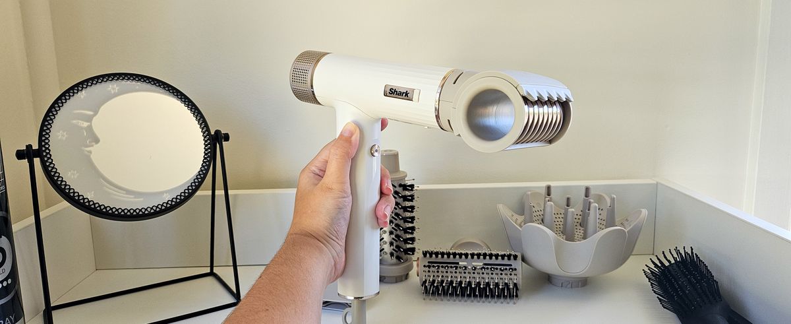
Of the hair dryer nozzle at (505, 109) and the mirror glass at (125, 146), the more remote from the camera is the mirror glass.
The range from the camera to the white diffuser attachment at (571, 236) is eighty-five centimetres.
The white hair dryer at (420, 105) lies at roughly sixty-one centimetres from the camera.
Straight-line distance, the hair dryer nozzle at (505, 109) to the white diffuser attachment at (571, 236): thirty-four centimetres.
